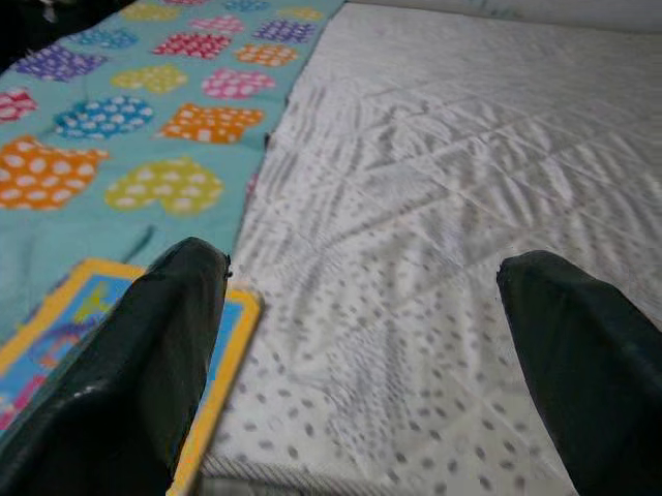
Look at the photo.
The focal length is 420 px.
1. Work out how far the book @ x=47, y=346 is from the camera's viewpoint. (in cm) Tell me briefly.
30.2 centimeters or so.
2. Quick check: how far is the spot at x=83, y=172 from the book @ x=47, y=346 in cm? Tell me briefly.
Looks like 26.1 centimeters.
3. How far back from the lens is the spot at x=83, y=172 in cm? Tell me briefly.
Roughly 49.2 centimeters.
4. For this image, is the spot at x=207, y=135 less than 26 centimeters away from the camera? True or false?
false
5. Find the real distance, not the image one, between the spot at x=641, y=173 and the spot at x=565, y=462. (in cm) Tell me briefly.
Around 63.9 centimeters, point to point.
